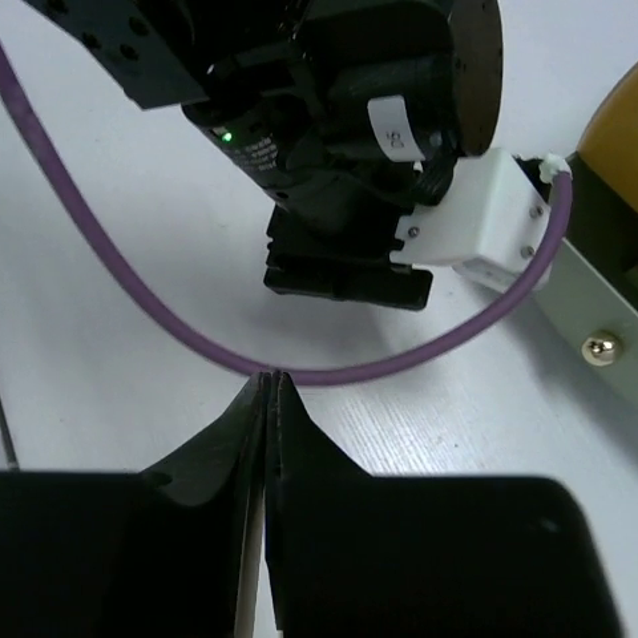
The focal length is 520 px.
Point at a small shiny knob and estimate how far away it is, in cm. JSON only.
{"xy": [596, 348], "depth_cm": 32.4}
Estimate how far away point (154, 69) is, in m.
0.174
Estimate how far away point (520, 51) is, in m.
0.483
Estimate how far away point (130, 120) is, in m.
0.460
